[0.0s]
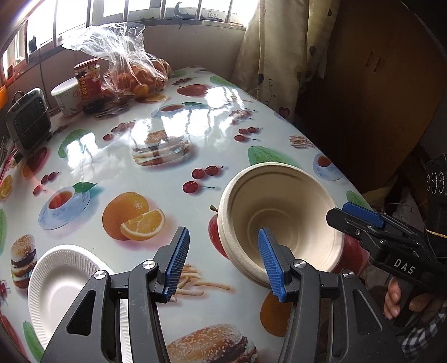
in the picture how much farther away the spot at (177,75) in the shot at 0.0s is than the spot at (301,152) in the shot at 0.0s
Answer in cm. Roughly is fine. 17 centimeters
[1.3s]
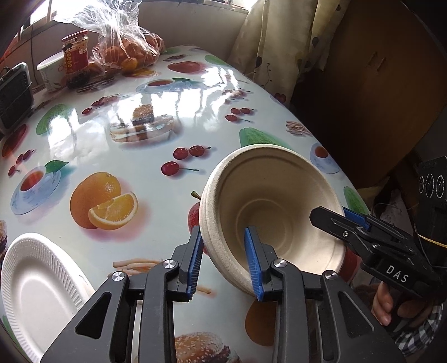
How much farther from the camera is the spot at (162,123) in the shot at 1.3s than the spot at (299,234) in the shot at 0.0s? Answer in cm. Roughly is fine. 4 centimeters
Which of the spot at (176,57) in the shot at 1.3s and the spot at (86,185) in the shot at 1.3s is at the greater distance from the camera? the spot at (176,57) in the shot at 1.3s
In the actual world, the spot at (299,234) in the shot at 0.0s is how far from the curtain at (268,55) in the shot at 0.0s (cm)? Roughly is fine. 56 centimeters
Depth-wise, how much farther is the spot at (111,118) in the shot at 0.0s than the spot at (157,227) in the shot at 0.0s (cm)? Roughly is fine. 11 centimeters
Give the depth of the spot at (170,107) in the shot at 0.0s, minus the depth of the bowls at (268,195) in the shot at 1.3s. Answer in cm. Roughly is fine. 18 centimeters
